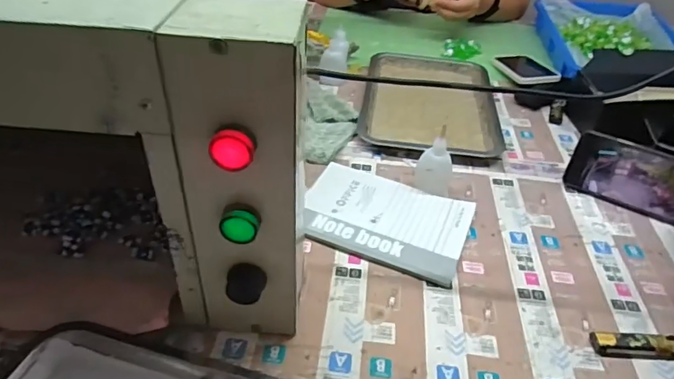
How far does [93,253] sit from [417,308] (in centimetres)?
32.9

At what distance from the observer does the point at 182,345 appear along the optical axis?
43.2 cm

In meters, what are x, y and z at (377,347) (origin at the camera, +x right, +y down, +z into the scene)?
(0.037, 0.145, 0.444)

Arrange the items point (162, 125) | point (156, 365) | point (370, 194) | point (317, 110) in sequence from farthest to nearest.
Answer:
point (317, 110) → point (370, 194) → point (156, 365) → point (162, 125)

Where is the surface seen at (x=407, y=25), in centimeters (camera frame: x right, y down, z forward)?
(15.1, -35.4, 104.6)

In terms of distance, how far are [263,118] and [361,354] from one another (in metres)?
0.24

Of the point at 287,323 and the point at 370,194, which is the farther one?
the point at 370,194

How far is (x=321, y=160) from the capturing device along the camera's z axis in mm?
652

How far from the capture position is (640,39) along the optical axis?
0.93m

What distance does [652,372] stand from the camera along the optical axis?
1.451 feet

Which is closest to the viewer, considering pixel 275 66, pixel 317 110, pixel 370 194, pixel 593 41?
pixel 275 66

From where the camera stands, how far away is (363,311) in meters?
0.47

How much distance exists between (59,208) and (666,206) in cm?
70.6

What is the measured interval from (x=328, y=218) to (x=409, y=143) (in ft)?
0.68

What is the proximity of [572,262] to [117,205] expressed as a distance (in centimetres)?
50.9

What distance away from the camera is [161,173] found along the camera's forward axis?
1.111 ft

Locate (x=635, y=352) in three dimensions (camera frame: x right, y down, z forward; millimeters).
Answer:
(276, 151, 448)

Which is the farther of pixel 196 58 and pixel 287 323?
pixel 287 323

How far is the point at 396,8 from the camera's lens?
3.597 ft

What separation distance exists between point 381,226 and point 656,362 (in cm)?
29.2

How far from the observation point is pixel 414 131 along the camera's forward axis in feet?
2.37

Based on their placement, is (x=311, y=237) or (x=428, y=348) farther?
(x=311, y=237)

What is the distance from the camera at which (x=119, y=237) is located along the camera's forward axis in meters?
0.51
